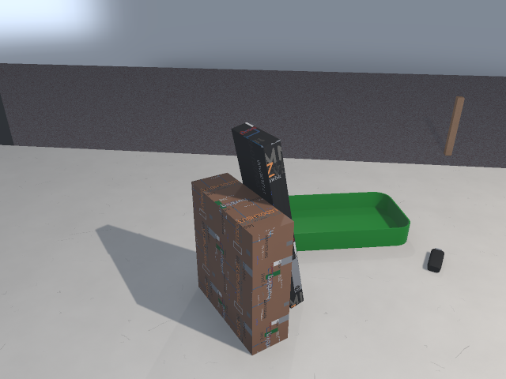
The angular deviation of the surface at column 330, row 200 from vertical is 0 deg.
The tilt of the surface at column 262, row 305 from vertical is 0 deg.
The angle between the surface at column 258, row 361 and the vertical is 90 deg.
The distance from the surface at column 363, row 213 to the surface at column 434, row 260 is 13 cm.
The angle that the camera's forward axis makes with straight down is 63 deg.
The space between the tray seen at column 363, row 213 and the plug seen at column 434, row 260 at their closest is 3 cm.
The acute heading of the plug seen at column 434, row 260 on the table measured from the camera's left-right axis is 62 deg.
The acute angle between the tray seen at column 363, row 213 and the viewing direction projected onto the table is 84 deg.
